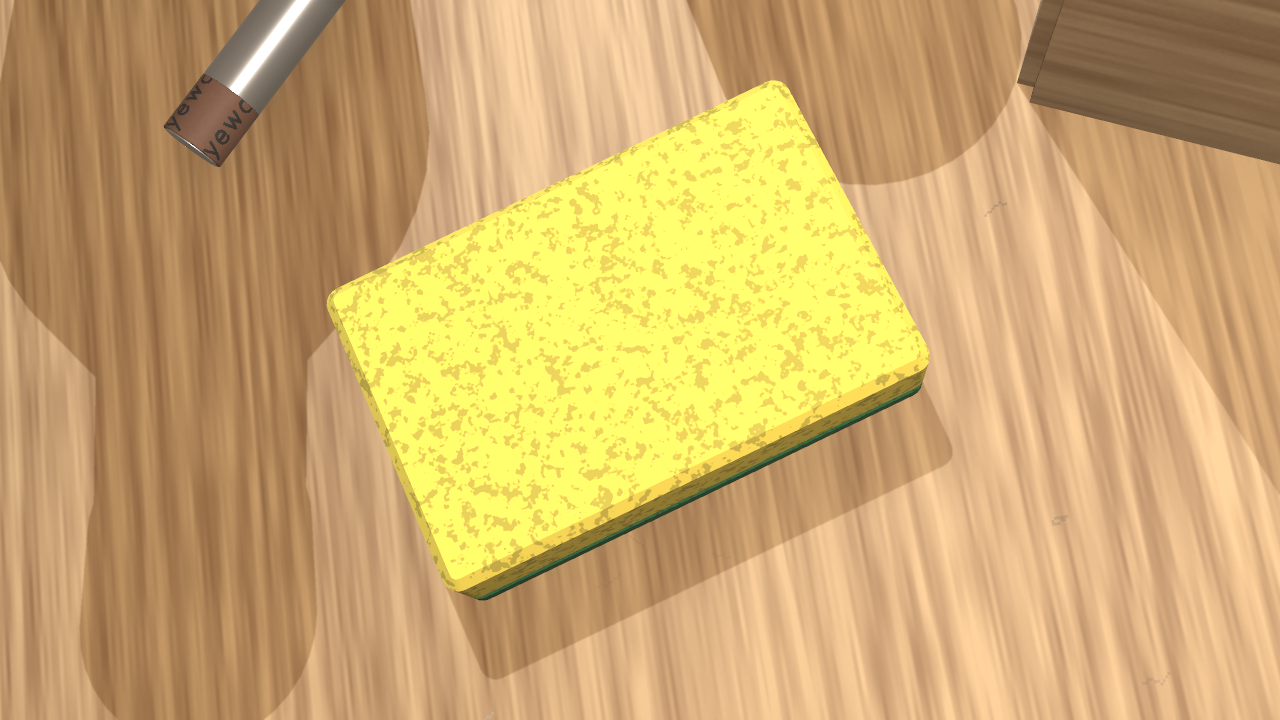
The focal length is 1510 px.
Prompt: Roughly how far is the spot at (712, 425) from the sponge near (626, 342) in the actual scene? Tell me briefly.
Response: Taking depth into account, the spot at (712, 425) and the sponge near (626, 342) are 0.9 inches apart.

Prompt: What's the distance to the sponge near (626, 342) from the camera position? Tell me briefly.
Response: The range from the camera to the sponge near (626, 342) is 11.2 inches.

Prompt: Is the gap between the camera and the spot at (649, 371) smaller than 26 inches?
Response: Yes

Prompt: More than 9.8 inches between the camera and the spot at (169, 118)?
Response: Yes

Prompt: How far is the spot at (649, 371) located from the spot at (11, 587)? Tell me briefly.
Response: The distance of the spot at (649, 371) from the spot at (11, 587) is about 5.6 inches.

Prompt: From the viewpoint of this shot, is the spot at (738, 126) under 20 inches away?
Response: Yes

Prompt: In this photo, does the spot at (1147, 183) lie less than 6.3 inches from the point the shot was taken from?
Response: No

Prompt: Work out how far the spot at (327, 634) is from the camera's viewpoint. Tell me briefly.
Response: In camera coordinates, the spot at (327, 634) has a depth of 12.0 inches.

